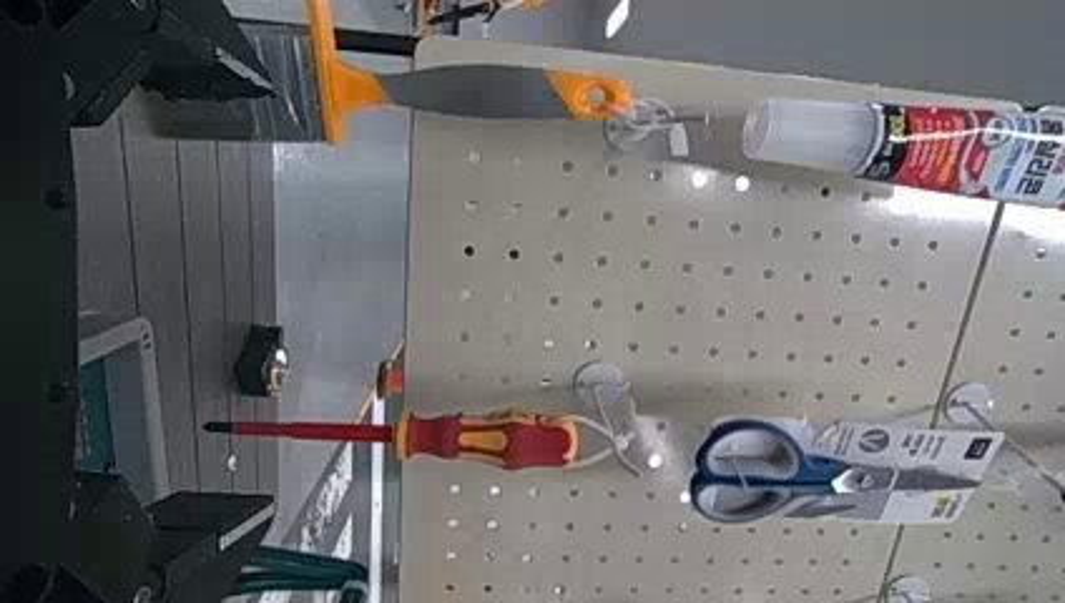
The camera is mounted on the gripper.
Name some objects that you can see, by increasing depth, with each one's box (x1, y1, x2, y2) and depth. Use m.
- putty knife: [306, 0, 633, 143]; 0.249 m
- red and white tube: [743, 98, 1065, 209]; 0.262 m
- red screwdriver: [203, 410, 580, 470]; 0.294 m
- blue scissors: [691, 420, 980, 523]; 0.314 m
- white pegboard: [399, 40, 995, 603]; 0.355 m
- white pegboard: [897, 206, 1065, 603]; 0.448 m

